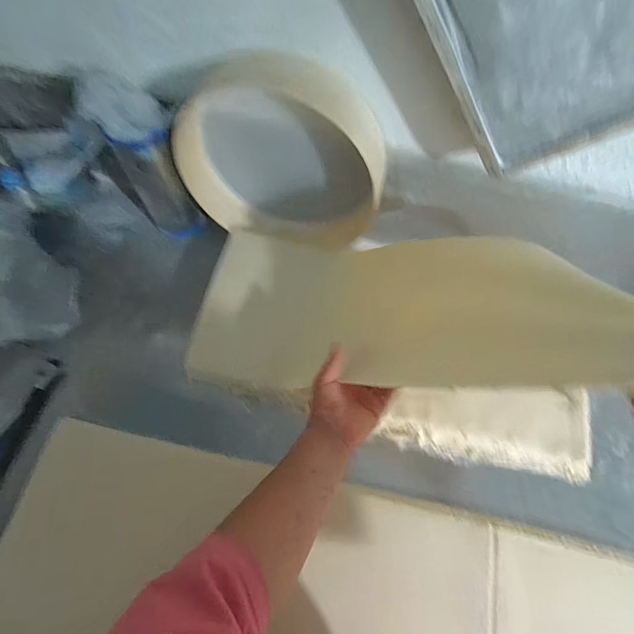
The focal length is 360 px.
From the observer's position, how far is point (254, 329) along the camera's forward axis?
1.828 feet

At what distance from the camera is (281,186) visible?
625mm

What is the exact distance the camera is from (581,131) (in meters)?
0.379

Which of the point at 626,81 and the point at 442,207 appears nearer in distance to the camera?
the point at 626,81

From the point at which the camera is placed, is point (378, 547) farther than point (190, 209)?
No

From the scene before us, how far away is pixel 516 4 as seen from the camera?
1.002ft

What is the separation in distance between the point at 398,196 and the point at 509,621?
1.872 feet

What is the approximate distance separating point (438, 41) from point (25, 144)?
2.295 feet

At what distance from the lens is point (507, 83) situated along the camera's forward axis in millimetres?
359

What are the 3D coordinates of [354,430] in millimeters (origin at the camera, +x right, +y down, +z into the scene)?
(44, 133, 425)

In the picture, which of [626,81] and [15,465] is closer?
[626,81]

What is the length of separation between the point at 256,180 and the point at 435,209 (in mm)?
304

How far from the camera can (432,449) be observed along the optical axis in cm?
52.5

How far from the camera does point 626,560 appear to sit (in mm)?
455

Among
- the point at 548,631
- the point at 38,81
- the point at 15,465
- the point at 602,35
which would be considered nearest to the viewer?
the point at 602,35

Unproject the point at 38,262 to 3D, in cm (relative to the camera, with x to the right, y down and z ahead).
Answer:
(-44.6, -8.7, 58.5)

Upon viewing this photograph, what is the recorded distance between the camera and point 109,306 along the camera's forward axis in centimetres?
59.5

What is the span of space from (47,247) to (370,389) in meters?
0.566

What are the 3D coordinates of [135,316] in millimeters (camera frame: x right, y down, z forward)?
(-293, -1, 589)

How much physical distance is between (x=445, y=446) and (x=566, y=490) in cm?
22.3

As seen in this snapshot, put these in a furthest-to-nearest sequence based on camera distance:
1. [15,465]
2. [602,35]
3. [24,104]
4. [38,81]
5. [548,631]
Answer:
[24,104] → [38,81] → [15,465] → [548,631] → [602,35]

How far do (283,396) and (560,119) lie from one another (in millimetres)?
470

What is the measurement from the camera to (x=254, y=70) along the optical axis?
1.508 ft
